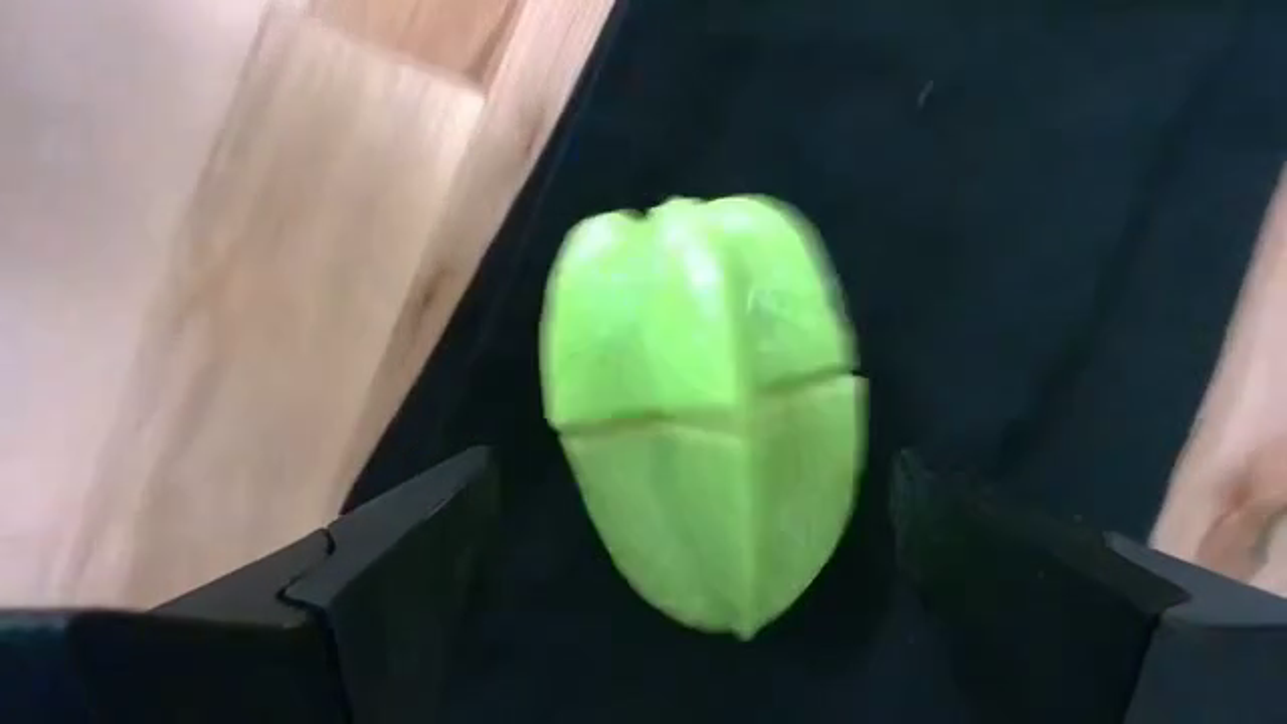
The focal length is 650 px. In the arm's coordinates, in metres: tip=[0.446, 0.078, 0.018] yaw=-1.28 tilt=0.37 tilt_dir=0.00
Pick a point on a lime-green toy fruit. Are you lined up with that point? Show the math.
Lime-green toy fruit: at (702, 403)
Where the gripper would land: (707, 480)
Offset right in the image ≈ -0.004 m
Offset up in the image ≈ 0.014 m
Image right, in the arm's axes = (cos(yaw), sin(yaw)) = (cos(-1.28), sin(-1.28)) = (0.287, -0.958)
Image up, in the arm's axes = (-sin(yaw), cos(yaw)) = (0.958, 0.287)
Move = offset right × image right + offset up × image up = -0.004 × (0.287, -0.958) + 0.014 × (0.958, 0.287) = (0.012, 0.008) m
Goal = tip + move = (0.446, 0.078) + (0.012, 0.008) = (0.458, 0.086) m
Distance to move = √(0.012² + 0.008²) = 0.014 m
Lined up (within 0.02 m)? 0.014 < 0.02, so yes
